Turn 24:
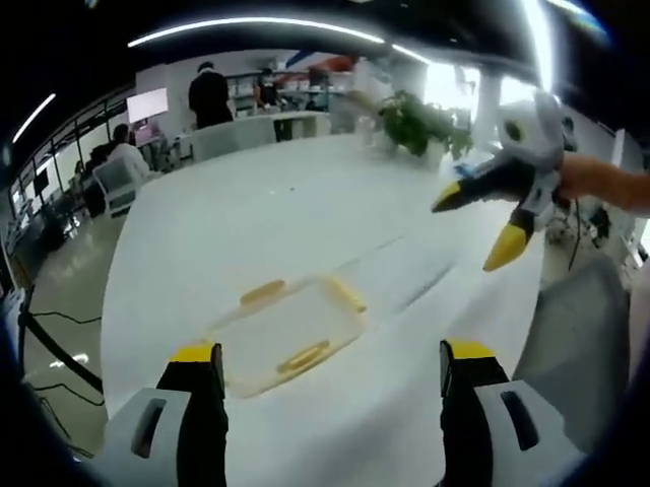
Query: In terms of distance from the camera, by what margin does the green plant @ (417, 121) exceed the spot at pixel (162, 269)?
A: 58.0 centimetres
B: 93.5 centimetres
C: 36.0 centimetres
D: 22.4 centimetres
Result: C
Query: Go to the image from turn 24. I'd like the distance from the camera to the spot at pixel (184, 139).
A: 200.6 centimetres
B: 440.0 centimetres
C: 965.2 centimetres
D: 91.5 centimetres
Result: A
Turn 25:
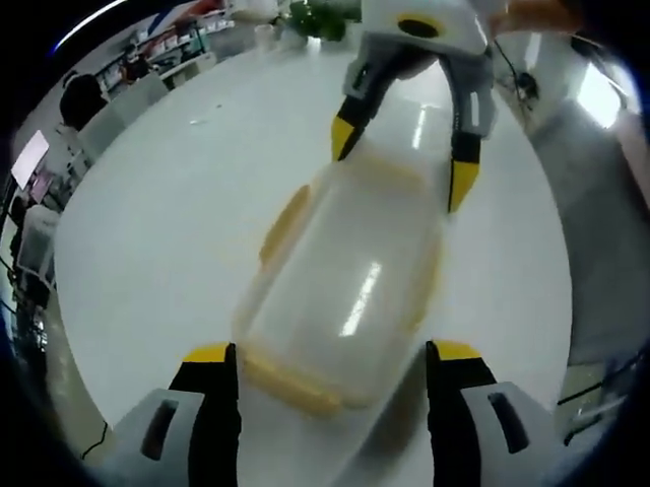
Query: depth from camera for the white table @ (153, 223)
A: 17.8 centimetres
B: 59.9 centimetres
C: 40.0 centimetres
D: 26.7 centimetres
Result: A
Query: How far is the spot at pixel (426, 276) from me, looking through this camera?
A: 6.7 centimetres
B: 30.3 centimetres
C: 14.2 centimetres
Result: C
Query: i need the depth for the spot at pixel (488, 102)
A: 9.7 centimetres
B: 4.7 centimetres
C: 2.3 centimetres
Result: A
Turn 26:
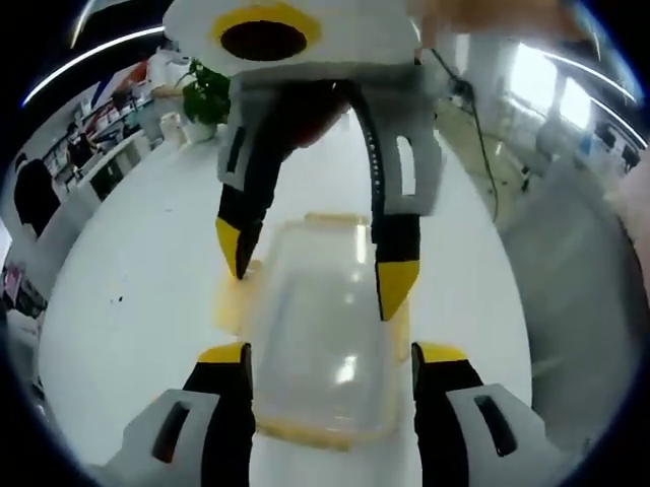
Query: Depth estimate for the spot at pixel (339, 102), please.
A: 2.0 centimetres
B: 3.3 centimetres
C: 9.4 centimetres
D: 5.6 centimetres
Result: C
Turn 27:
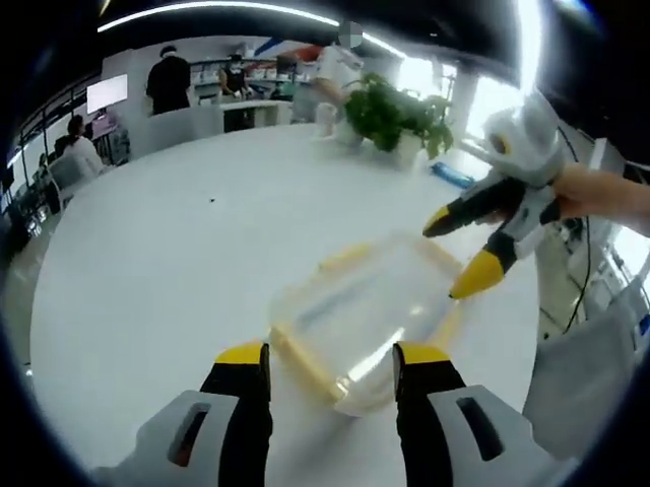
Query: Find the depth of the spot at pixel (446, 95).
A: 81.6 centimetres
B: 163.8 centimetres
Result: B
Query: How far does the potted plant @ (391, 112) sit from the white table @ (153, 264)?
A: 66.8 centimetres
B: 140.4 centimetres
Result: A
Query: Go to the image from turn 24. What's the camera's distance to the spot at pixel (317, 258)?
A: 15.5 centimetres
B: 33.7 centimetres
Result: B
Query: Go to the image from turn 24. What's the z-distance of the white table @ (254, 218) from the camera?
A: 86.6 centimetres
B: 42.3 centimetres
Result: B
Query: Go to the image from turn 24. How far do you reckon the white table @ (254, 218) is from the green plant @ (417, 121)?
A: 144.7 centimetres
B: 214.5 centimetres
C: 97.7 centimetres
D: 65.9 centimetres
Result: D
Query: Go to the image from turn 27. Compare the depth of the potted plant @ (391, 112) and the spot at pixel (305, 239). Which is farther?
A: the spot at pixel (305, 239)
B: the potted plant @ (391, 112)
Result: B
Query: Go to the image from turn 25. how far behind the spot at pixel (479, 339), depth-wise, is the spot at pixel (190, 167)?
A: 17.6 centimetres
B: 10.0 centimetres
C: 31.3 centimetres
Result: B
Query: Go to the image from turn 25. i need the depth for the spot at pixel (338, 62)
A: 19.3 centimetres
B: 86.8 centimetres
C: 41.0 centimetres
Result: C
